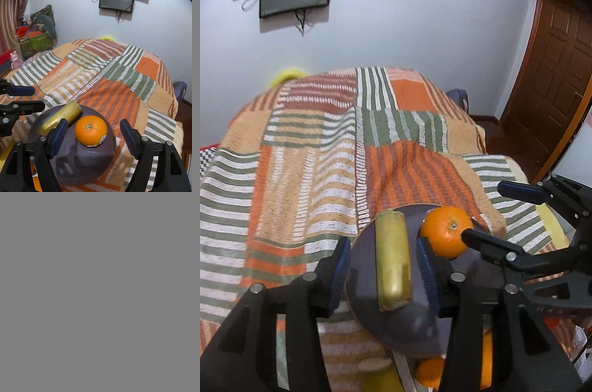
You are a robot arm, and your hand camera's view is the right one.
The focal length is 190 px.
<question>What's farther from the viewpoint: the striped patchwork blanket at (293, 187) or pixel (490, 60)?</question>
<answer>pixel (490, 60)</answer>
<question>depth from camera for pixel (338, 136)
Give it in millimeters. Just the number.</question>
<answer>320</answer>
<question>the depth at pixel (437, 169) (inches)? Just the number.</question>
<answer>12.6</answer>
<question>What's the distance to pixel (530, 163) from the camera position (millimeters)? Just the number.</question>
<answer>1582</answer>
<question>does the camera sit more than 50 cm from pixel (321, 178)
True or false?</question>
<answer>false</answer>
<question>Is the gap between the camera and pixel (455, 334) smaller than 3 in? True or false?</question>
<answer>true</answer>
